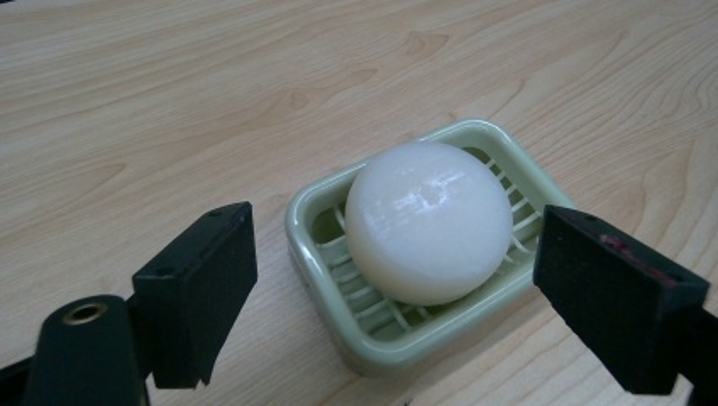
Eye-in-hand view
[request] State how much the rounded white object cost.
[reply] Can't tell from the photo
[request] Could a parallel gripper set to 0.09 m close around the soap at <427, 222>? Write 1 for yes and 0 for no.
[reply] 1
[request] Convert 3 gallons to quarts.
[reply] 12 quarts
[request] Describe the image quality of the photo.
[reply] Slightly soft and grainy
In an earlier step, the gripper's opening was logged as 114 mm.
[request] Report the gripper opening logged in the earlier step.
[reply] 114 mm
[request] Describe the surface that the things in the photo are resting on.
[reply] They are on a light surface with a wood-grain pattern.
